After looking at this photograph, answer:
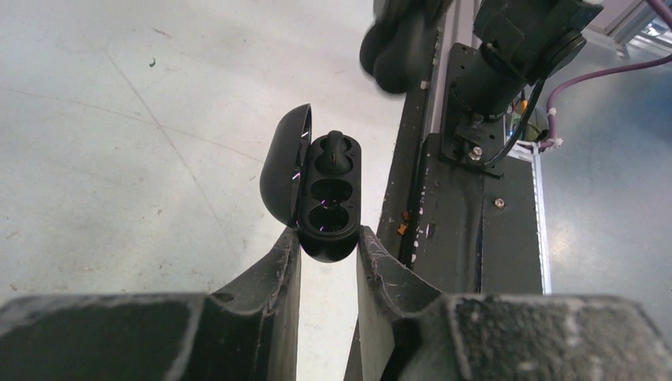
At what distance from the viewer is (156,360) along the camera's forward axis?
0.102ft

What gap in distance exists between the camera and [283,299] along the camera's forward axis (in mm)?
76

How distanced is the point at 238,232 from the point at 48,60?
0.24 metres

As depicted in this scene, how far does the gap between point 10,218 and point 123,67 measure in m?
0.16

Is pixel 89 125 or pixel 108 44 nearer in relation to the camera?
pixel 89 125

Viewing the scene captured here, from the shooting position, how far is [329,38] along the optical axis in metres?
0.41

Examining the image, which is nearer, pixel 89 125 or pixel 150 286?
pixel 150 286

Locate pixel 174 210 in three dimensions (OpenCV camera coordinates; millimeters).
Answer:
(-126, 15, 261)

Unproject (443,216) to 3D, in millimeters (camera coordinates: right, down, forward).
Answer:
(96, 23, 311)

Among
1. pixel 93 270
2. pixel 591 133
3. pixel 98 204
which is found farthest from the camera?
pixel 591 133

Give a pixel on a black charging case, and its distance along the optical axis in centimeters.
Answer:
(329, 208), 12.8 centimeters

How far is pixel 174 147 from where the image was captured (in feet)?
0.94

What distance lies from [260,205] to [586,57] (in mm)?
550

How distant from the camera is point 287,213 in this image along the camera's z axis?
0.395 feet

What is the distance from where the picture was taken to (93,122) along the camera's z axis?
11.13 inches

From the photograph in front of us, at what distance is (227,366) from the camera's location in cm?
4.9

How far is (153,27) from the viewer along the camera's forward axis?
352 millimetres

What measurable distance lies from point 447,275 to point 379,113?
178 mm
